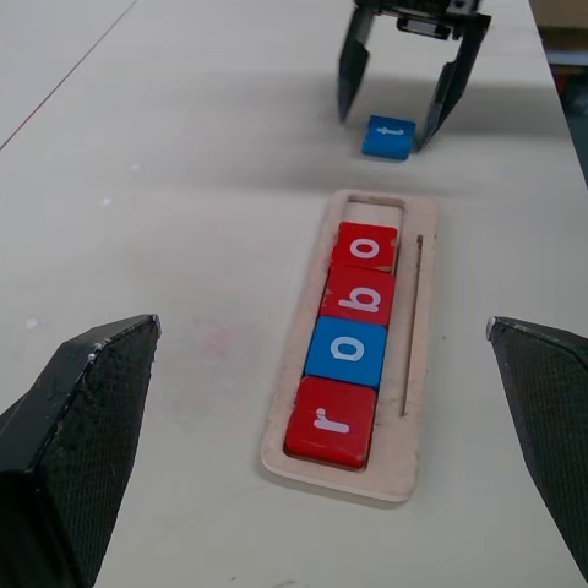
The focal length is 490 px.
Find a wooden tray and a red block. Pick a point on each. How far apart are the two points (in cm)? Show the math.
Wooden tray: at (387, 478), depth ~ 17.4 cm
Red block: at (331, 423), depth ~ 18.4 cm
Gap across the image ~ 2.6 cm
Depth gap = 18.4 - 17.4 = 1.0 cm
Total distance = sqrt(gap across the image**2 + depth gap**2) = sqrt(2.6**2 + 1.0**2) = 2.8 cm
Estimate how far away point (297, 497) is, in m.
0.174
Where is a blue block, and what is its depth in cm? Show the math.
Pixel: (347, 348)
Opposite edges: (312, 344), (383, 357)
Apparent size = sqrt((383 - 312)**2 + (357 - 344)**2) = 72 px
Actual size ~ 3.0 cm
Distance = focal length * actual size / apparent size = 490 * 3.0 / 72 = 20.4 cm
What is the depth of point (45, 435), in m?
0.060
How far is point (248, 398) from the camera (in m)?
0.198
